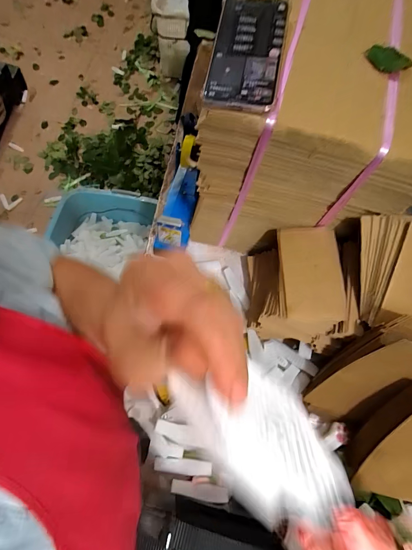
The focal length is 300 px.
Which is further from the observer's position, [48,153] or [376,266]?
[48,153]

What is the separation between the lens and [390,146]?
0.338 m

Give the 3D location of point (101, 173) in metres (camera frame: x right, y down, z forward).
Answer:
(-0.607, -0.583, 1.698)

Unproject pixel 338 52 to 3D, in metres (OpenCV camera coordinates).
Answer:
(0.177, -0.300, 0.431)

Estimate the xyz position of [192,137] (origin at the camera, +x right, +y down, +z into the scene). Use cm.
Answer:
(-2.6, -23.4, 52.2)

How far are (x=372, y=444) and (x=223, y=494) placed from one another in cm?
23.0

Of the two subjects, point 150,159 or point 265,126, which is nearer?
point 265,126

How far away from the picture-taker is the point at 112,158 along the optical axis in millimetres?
1720

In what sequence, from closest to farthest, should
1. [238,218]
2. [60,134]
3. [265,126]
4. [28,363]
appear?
[28,363] < [265,126] < [238,218] < [60,134]

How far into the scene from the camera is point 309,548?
18.1cm

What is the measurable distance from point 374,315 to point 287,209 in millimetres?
183

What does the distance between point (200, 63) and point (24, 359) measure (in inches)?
37.29

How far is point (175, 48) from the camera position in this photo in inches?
87.32

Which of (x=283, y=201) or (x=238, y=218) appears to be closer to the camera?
(x=283, y=201)

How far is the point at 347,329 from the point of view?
1.344 feet

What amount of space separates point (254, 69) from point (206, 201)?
0.570ft

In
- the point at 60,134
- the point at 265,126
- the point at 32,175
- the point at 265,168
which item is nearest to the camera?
the point at 265,126

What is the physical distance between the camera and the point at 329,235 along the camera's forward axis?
0.443 metres

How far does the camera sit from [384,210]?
41.3 centimetres

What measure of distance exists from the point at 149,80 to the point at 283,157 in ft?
8.481

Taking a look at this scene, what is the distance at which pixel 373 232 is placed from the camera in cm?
41.2

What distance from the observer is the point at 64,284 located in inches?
9.97

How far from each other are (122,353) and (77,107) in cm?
241.0
